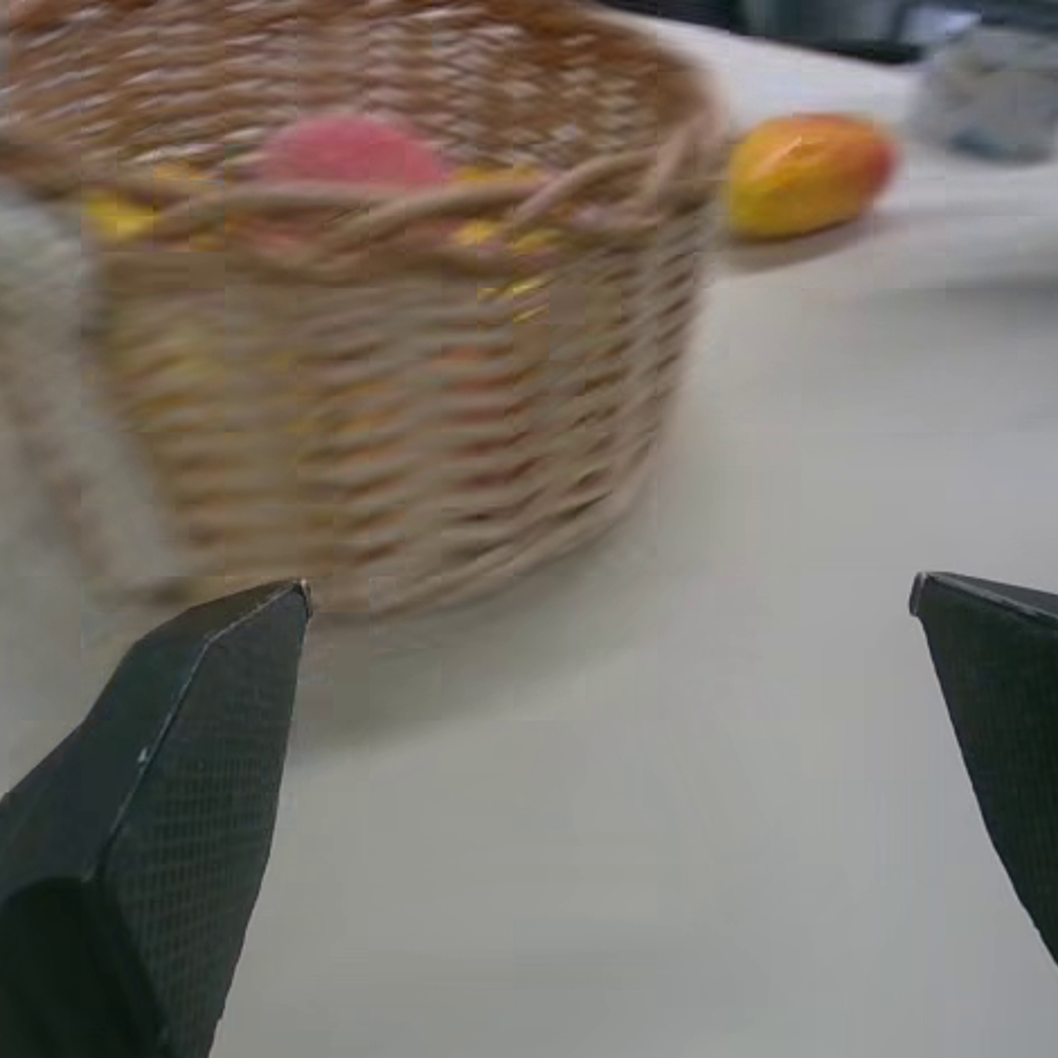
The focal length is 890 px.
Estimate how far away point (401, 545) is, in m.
0.191
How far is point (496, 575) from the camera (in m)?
0.212
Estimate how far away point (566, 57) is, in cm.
29.4
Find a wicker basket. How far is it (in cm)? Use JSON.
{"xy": [404, 428], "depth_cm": 17.1}
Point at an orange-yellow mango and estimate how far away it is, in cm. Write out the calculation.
Position in the image: (804, 174)
Endpoints: (806, 113), (816, 232)
Size in the image = √((816 − 806)² + (232 − 113)²) = 119 px
Physical size ≈ 5.4 cm
Distance = focal length × physical size / size in the image = 890 × 5.4 / 119 = 40.4 cm
